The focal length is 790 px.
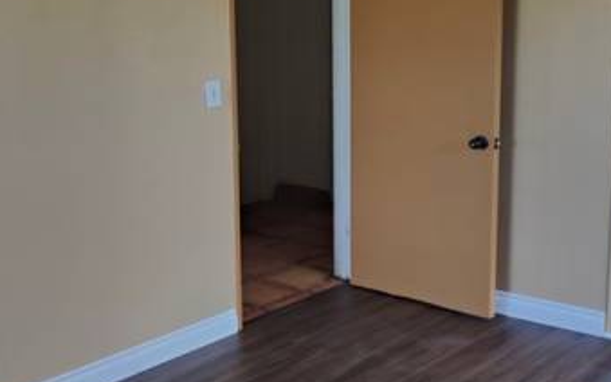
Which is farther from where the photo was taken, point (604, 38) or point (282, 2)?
point (282, 2)

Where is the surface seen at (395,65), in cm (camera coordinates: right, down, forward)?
(47, -65, 406)

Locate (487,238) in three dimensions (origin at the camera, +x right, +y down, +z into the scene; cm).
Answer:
(90, 23, 392)

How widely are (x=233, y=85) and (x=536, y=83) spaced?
1.46 meters

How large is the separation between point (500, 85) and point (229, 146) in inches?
52.2

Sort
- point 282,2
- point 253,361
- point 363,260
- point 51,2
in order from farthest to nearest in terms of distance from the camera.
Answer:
point 282,2
point 363,260
point 253,361
point 51,2

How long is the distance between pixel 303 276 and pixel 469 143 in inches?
54.0

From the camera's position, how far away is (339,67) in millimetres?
4310

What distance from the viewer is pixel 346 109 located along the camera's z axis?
4.35 m

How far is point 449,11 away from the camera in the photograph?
3788 mm

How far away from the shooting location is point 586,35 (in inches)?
140

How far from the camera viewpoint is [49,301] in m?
3.24

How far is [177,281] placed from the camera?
12.1ft

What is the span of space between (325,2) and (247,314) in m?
2.49

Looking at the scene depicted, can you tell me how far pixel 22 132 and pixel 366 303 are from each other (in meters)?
2.08

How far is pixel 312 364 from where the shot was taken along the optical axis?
3646 millimetres

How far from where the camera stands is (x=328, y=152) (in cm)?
585

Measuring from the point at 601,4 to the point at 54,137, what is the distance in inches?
95.3

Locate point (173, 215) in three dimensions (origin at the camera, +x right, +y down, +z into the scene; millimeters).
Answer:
(-582, 100, 3605)

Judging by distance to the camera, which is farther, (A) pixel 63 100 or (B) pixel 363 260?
(B) pixel 363 260

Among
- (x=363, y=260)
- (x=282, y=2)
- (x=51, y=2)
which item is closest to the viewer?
(x=51, y=2)

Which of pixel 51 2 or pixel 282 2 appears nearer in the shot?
pixel 51 2

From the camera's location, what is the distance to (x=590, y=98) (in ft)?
11.8
